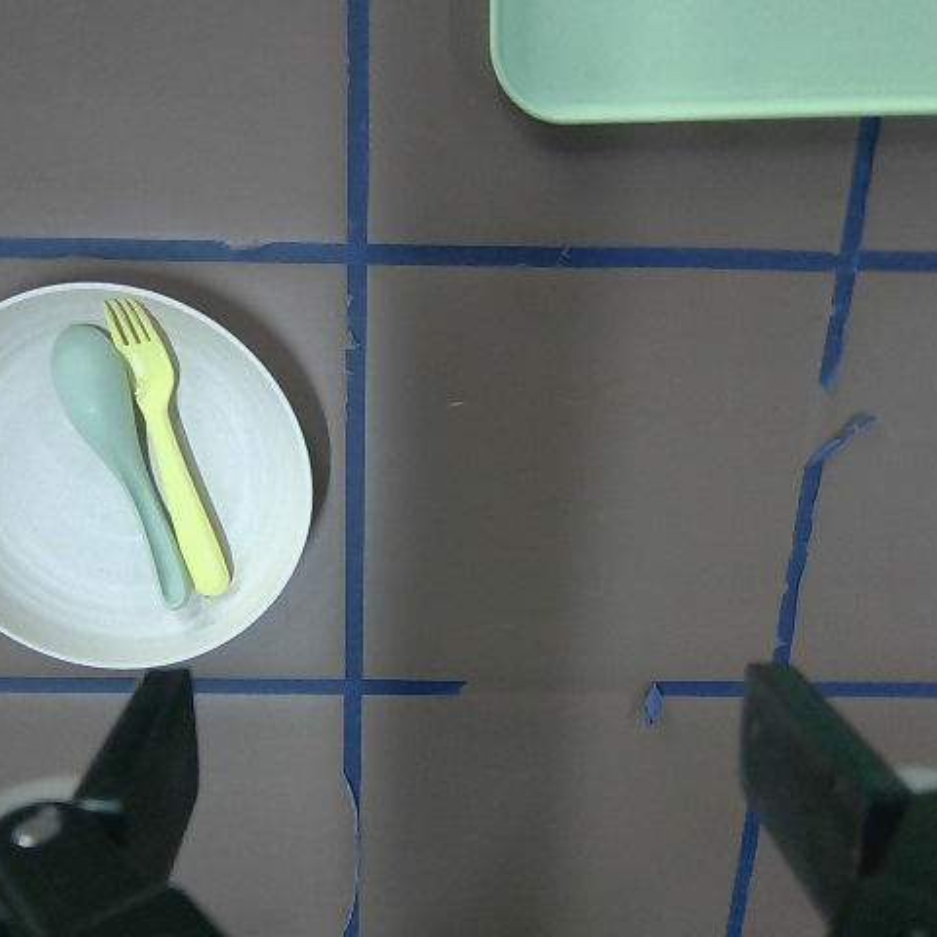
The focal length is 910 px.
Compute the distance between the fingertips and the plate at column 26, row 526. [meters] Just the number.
0.374
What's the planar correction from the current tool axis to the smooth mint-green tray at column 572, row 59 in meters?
0.060 right and 0.166 up
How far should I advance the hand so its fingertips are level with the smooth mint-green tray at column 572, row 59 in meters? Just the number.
0.295
